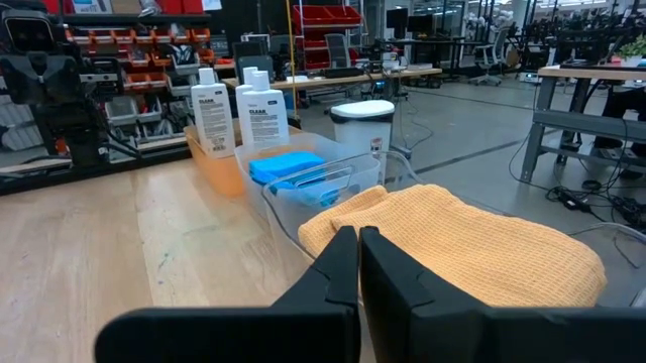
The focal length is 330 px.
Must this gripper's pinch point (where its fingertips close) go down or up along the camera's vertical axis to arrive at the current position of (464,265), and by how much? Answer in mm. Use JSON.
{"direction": "down", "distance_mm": 35}

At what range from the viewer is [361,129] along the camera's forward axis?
86.89 inches

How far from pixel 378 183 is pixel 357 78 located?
2296 mm

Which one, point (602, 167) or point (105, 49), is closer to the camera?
point (105, 49)

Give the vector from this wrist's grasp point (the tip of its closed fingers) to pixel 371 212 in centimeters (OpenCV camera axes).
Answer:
(2.9, 0.5, 17.1)

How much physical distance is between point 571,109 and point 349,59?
2646 millimetres

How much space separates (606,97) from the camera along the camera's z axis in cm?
255.0

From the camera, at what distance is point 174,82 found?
82.49 inches

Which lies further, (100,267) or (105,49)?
(105,49)

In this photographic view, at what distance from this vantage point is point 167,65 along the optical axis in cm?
204.2

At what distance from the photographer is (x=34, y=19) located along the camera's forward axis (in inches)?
17.55

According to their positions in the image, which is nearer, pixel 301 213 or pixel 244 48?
pixel 301 213

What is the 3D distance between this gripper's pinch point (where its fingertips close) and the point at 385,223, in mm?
167

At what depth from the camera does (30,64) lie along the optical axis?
427 mm

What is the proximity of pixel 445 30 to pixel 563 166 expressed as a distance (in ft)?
11.777

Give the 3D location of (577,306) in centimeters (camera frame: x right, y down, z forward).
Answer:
(14.8, 7.1, 19.0)

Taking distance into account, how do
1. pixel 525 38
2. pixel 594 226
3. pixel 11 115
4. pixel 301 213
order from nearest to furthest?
pixel 301 213 < pixel 594 226 < pixel 11 115 < pixel 525 38

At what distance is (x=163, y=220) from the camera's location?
1.525 feet

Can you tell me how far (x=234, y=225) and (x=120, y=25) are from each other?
205.5 centimetres

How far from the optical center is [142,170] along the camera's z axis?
0.648 metres

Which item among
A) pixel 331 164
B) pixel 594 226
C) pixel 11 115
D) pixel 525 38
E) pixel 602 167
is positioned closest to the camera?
pixel 331 164

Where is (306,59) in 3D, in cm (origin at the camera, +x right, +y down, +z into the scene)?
(-24.5, -161.5, 424.7)

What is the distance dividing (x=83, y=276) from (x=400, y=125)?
4.029m

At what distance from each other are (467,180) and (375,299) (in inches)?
107.24

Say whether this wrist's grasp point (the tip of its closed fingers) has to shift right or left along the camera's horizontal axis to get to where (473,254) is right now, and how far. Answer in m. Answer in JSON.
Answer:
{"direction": "right", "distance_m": 0.092}

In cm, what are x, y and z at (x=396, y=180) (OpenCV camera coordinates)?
(55.7, -2.5, 257.4)

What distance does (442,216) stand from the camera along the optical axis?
272 mm
